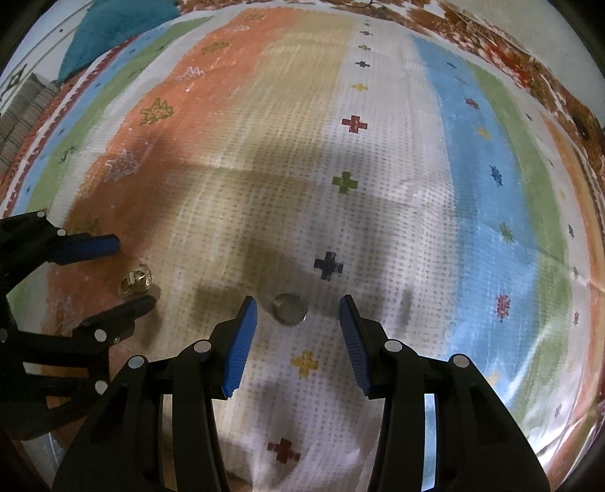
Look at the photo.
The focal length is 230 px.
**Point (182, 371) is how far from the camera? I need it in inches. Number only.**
2.5

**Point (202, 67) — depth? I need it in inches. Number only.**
7.5

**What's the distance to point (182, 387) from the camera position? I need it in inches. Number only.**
2.2

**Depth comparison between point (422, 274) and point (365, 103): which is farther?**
point (365, 103)

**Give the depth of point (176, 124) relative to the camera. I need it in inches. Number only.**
6.5

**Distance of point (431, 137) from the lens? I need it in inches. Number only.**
6.3

